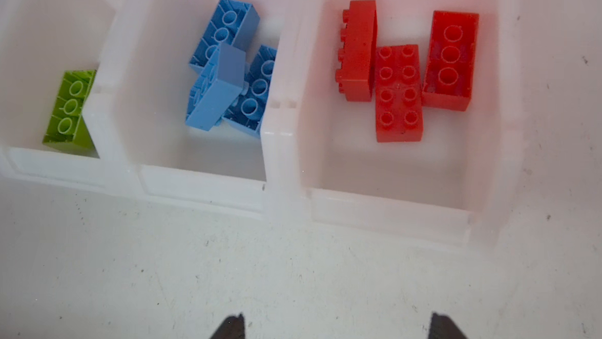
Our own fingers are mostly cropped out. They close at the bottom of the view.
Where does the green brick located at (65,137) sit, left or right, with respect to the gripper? I'd say left.
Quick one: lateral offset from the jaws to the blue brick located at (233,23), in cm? Just about 7.9cm left.
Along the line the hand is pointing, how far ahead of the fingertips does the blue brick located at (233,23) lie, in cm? 23.4cm or so.
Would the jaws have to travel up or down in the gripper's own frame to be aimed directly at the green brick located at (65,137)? It's down.
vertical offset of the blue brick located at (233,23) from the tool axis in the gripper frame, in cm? Move 3.8cm up.
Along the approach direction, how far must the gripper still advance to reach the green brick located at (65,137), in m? 0.203m along the approach axis.
